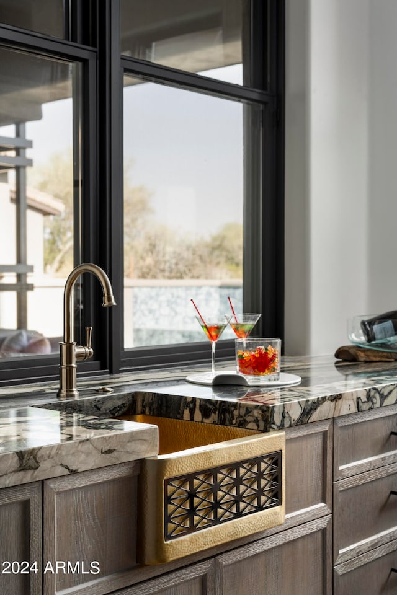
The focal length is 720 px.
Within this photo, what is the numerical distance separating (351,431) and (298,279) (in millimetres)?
993

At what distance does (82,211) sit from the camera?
2232 mm

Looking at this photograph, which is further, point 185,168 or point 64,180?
point 185,168

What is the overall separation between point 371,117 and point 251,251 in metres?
0.80

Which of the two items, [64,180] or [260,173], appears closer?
[64,180]

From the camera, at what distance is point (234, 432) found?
1728 mm

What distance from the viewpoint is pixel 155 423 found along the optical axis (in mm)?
1869

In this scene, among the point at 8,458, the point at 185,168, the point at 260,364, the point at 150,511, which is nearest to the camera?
the point at 8,458

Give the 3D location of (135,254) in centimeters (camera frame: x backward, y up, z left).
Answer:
(-249, 15, 22)

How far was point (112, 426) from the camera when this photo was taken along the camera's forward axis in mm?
1398

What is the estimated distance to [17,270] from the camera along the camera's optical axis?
2082 mm

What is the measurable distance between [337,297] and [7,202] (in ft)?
4.67

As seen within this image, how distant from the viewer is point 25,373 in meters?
2.03

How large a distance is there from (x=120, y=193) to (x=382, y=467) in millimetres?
1147

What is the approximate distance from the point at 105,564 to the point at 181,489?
8.1 inches

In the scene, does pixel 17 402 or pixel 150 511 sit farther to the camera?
pixel 17 402

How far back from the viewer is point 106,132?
7.32ft

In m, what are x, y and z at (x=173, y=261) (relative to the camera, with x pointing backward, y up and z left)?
(-2.64, 0.13, 0.09)

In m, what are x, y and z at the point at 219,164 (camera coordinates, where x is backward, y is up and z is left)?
(-2.72, 0.51, -0.08)

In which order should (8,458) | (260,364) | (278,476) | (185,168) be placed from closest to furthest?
(8,458) < (278,476) < (260,364) < (185,168)

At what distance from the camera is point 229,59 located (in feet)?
8.88

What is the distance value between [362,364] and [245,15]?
55.6 inches

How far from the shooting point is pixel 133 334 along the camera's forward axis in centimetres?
242
